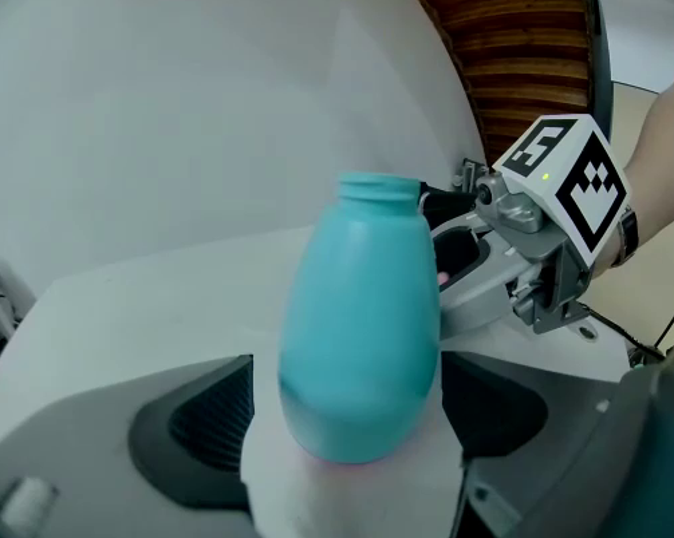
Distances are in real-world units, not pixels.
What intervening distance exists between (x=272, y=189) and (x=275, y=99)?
0.462 m

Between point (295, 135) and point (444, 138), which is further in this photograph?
point (444, 138)

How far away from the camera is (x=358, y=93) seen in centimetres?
97.0

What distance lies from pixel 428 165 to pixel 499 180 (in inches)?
72.16

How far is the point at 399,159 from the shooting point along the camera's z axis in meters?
1.379

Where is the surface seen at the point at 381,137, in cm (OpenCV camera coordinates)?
(29.4, -90.9, 120.3)

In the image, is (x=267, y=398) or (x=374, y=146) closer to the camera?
(x=267, y=398)

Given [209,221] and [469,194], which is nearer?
[209,221]

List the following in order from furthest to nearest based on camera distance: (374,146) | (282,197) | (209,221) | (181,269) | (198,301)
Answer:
(374,146) > (282,197) > (209,221) > (181,269) > (198,301)

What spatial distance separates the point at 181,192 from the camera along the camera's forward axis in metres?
0.780

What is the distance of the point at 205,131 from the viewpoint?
2.334ft

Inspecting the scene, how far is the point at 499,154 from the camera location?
77.73 inches

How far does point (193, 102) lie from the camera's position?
2.025 feet

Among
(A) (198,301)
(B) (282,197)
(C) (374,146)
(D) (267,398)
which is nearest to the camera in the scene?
(D) (267,398)

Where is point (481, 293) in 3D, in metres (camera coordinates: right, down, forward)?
(0.095, 0.017, 0.114)

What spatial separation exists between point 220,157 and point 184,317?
918mm

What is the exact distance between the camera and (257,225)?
3.477 feet

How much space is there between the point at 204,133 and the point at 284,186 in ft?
1.577

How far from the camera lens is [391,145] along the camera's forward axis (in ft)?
4.196

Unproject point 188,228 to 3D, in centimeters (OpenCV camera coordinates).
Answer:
(-73.7, -19.4, 86.9)

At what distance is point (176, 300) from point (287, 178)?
38.09 inches

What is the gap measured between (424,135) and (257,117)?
132.6cm

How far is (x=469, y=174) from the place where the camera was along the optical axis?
1.696 m
